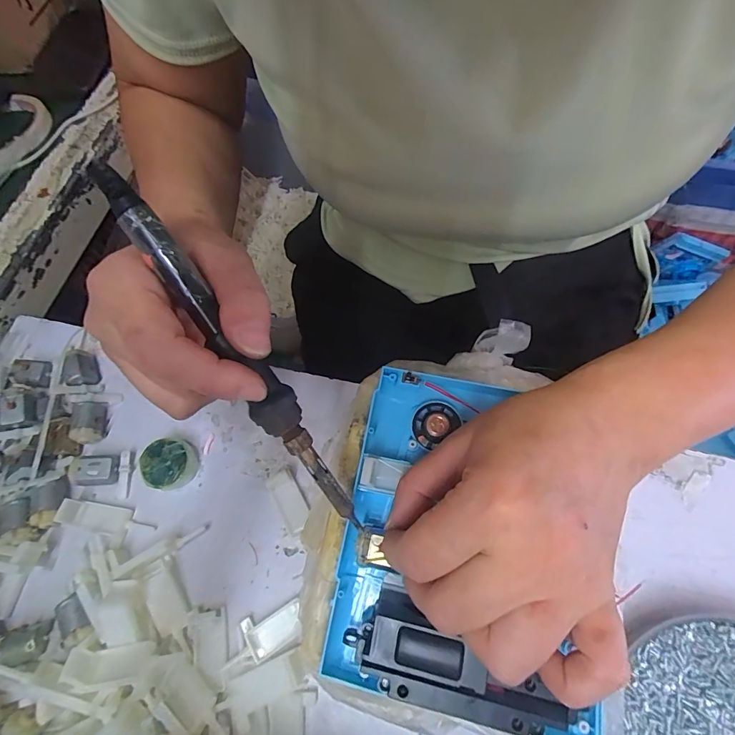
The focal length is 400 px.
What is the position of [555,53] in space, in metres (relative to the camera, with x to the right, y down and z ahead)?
(0.078, -0.131, 0.169)

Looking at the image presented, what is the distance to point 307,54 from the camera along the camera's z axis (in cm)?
19.9

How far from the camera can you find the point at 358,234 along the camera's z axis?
39.0 cm

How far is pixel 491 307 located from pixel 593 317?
11.5 cm

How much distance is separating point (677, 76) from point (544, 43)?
59 mm

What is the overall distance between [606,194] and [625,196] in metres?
0.013

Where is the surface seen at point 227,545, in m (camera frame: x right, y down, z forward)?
(-0.090, 0.114, 0.258)

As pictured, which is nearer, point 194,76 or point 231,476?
point 231,476

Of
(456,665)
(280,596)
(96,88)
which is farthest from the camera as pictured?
(96,88)

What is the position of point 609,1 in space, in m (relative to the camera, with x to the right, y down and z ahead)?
(0.092, -0.140, 0.154)

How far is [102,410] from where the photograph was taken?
291 millimetres

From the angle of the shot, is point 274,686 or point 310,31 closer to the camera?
point 310,31

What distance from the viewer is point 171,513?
26.7 cm

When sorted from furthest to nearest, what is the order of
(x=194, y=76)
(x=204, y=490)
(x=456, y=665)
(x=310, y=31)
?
(x=194, y=76) → (x=204, y=490) → (x=310, y=31) → (x=456, y=665)

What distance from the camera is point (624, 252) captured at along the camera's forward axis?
1.253ft

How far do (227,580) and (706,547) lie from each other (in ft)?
0.962

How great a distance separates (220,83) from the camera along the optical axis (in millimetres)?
330

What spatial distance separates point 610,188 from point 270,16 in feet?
0.646

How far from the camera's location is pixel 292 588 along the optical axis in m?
0.247

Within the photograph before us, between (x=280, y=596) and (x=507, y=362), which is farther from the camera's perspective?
(x=507, y=362)

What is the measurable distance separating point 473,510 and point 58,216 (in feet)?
1.409

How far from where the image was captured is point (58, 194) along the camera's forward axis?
36.9cm

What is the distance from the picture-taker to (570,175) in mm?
213
